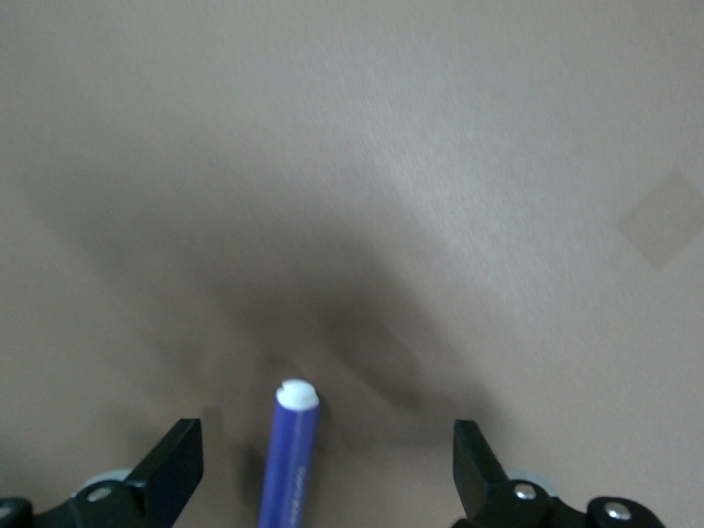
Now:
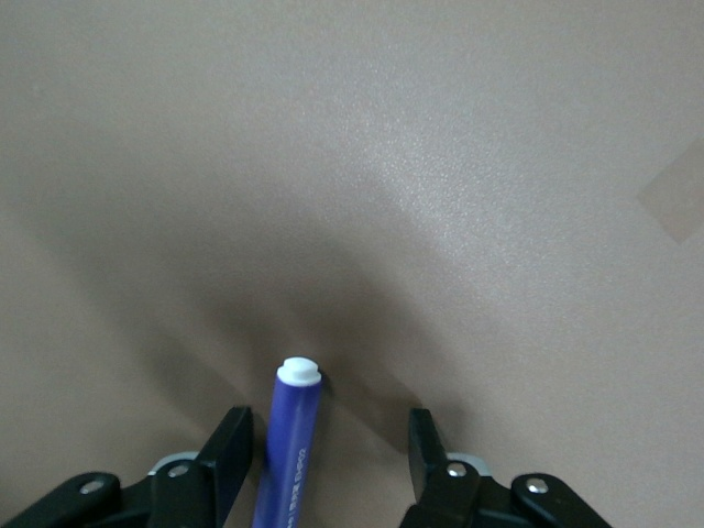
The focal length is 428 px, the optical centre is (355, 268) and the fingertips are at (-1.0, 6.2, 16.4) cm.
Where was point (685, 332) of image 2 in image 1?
[669, 349]
